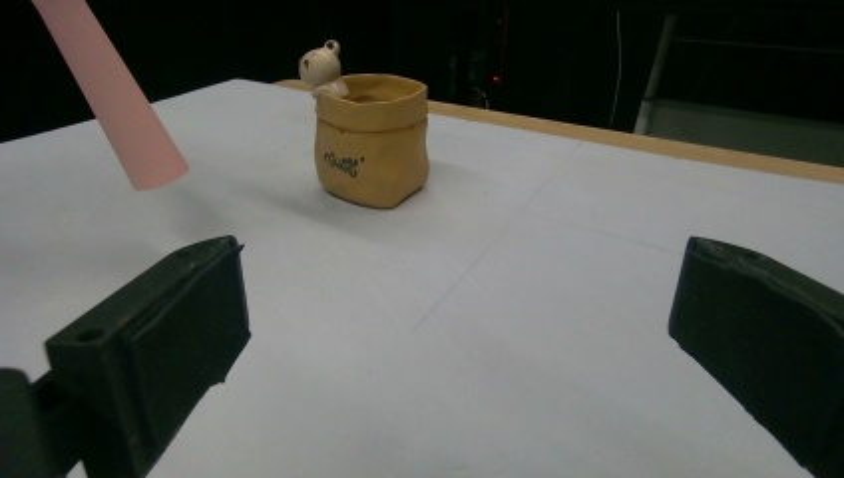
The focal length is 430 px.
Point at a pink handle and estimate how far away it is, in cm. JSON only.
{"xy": [150, 158], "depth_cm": 23.5}
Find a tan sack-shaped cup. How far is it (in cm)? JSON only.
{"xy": [371, 150], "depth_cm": 28.5}
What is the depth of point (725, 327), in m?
0.07
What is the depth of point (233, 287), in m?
0.08
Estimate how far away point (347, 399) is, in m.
0.18
